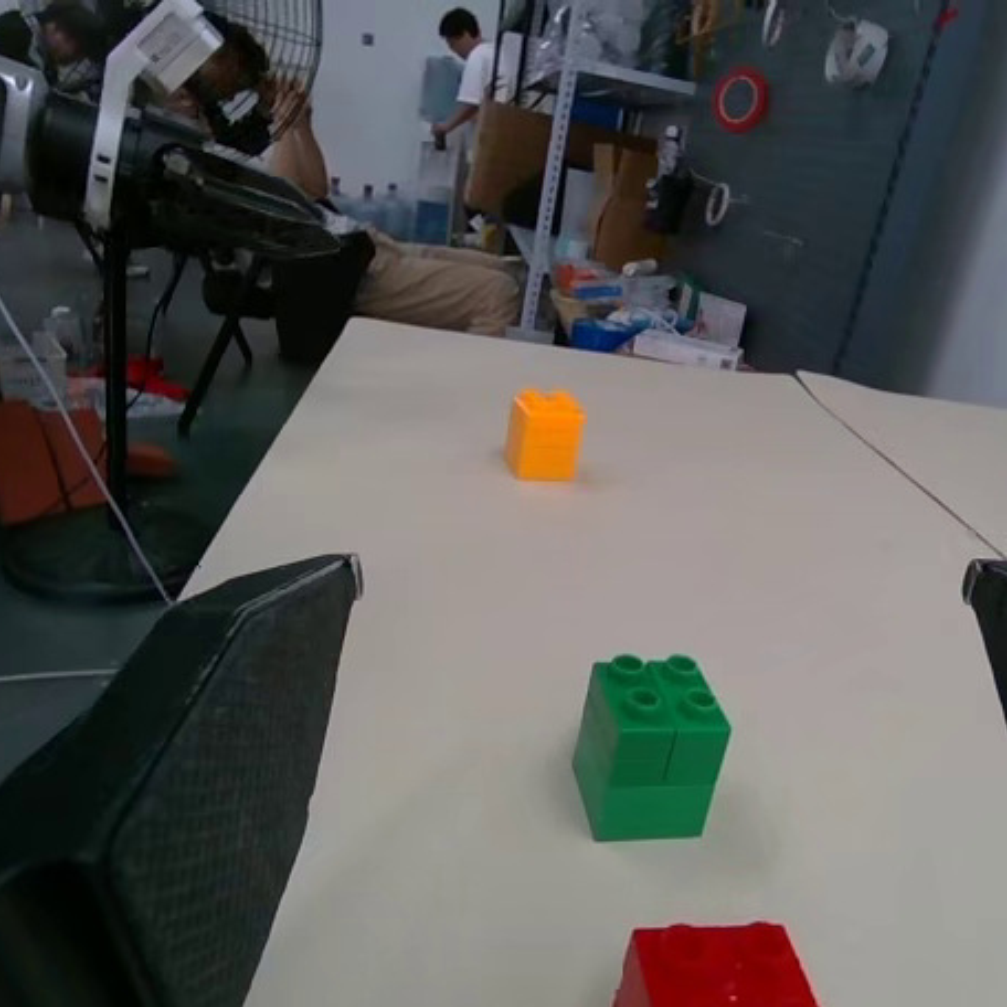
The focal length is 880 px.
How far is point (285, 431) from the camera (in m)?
0.45
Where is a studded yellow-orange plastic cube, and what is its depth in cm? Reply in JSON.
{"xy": [546, 420], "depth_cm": 44.0}
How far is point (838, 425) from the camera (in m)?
0.68
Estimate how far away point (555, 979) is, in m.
0.19
